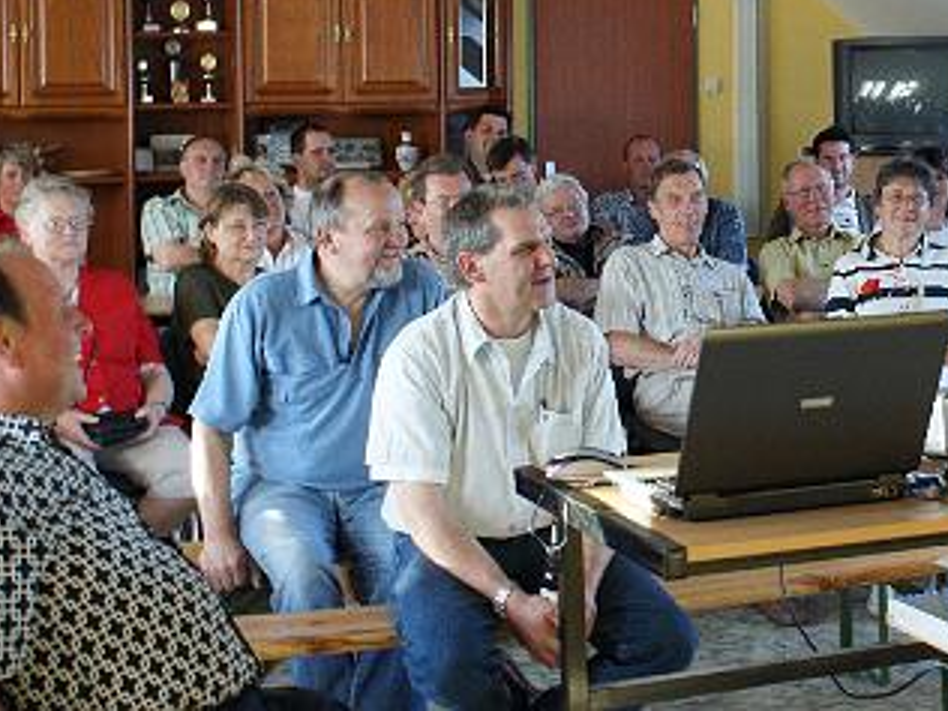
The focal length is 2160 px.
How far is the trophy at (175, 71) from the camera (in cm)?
954.7
